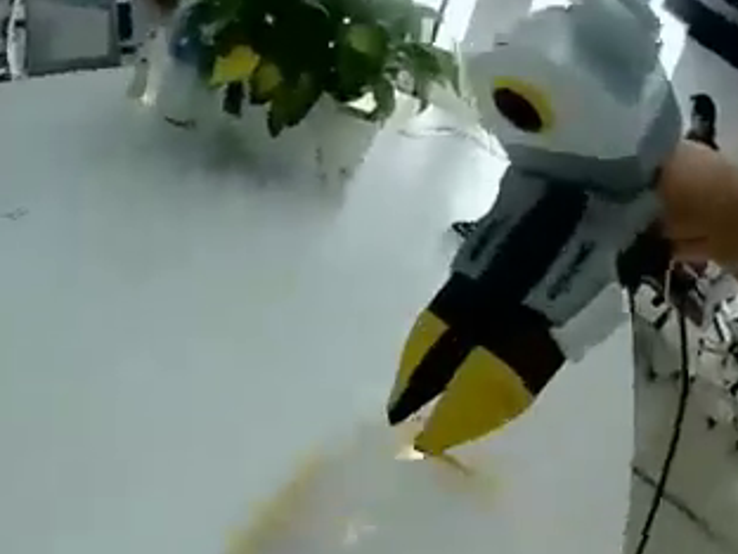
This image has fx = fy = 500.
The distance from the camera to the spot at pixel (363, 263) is 54.0 centimetres.
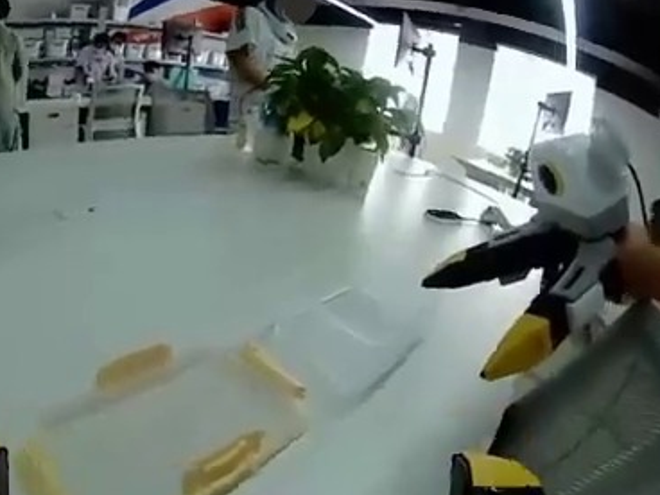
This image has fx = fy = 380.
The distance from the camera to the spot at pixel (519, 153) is 446.1 centimetres.
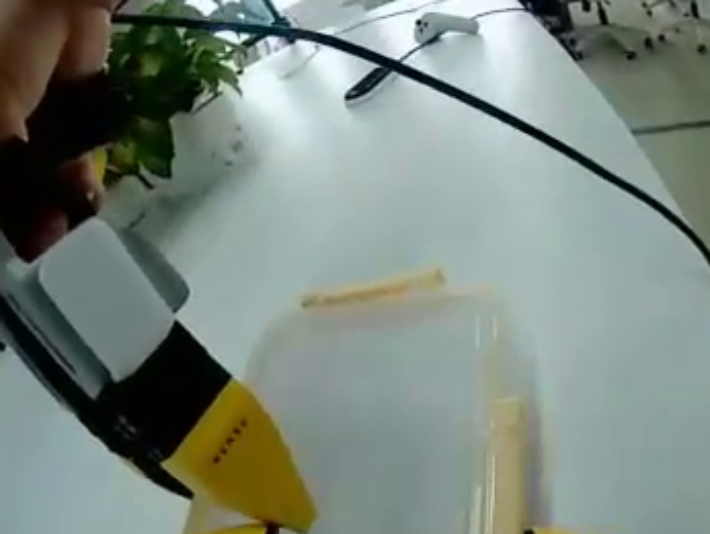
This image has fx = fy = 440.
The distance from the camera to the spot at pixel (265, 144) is 68.1 centimetres.
